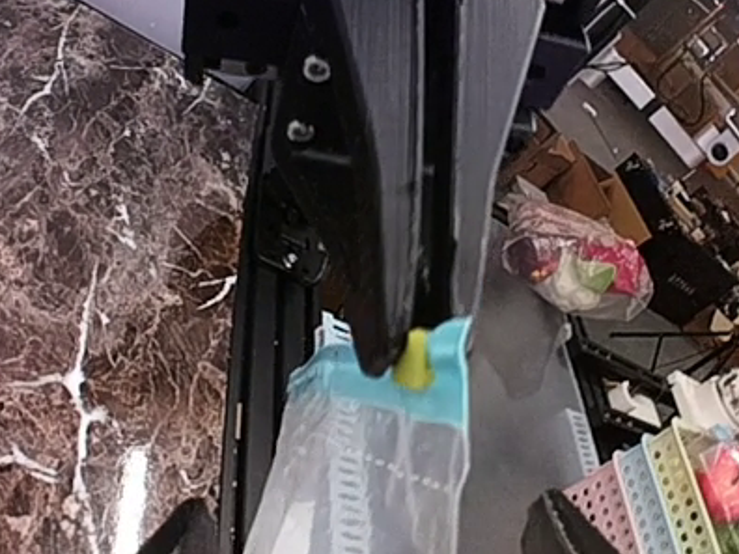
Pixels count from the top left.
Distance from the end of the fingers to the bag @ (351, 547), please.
0.8 centimetres.
